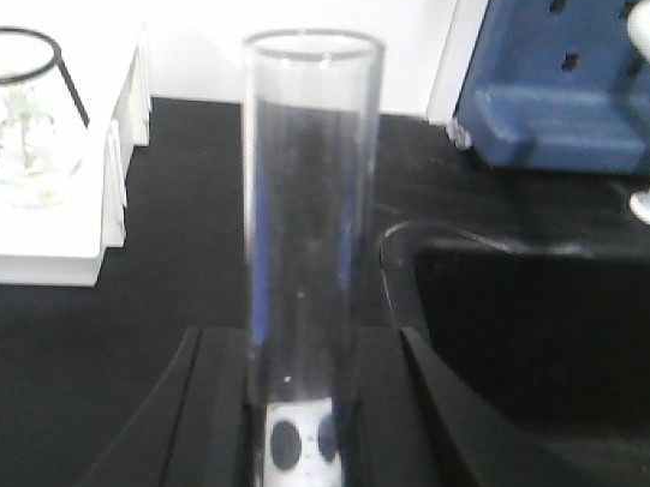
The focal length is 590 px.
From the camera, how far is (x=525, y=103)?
571 millimetres

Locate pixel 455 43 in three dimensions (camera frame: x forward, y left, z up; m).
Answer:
(0.598, -0.132, 0.202)

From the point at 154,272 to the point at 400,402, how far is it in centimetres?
35.4

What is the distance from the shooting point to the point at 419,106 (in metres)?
0.638

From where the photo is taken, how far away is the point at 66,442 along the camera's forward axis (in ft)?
1.083

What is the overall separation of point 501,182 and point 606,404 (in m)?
0.273

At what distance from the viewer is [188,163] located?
0.511m

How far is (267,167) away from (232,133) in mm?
488

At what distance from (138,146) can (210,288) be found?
175 millimetres

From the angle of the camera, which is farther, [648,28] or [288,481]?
[648,28]

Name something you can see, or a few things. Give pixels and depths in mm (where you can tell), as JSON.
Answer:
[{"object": "rack", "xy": [302, 461], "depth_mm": 97}, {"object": "clear glass test tube", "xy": [309, 184]}, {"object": "black sink", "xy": [543, 341], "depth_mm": 569}]

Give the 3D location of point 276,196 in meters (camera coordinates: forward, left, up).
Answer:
(0.081, 0.007, 0.007)

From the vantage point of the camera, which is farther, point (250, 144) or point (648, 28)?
point (648, 28)

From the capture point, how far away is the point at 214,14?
1.855 feet

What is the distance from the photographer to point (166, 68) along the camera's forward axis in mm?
599

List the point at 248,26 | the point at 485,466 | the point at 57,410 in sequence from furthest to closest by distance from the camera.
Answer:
the point at 248,26, the point at 57,410, the point at 485,466

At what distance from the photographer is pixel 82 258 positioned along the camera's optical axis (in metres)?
0.365

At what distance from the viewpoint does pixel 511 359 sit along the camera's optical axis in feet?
1.883
